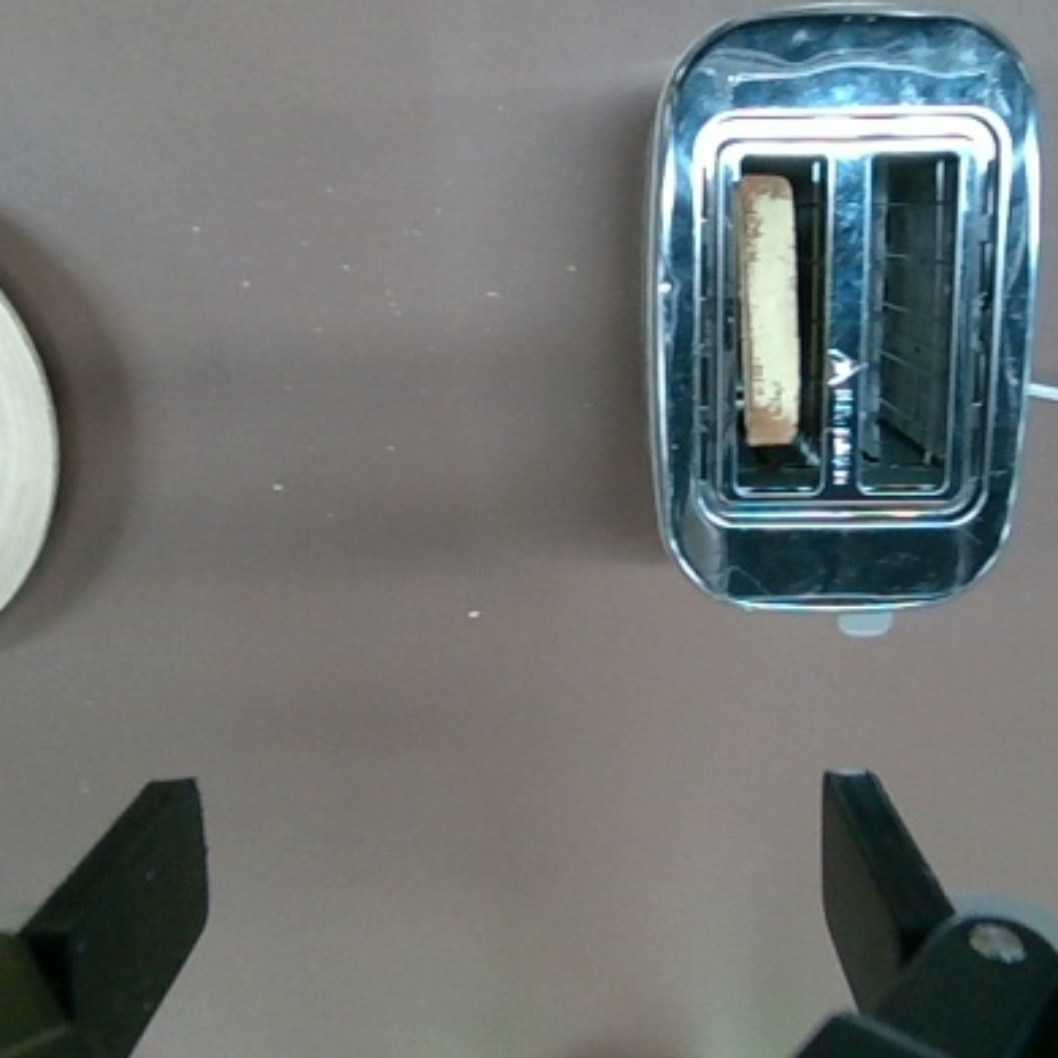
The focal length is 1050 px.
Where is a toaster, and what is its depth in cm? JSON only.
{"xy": [842, 342], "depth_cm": 42.6}
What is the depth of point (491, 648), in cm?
64.7
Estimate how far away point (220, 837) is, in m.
0.68
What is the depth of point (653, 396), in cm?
44.1
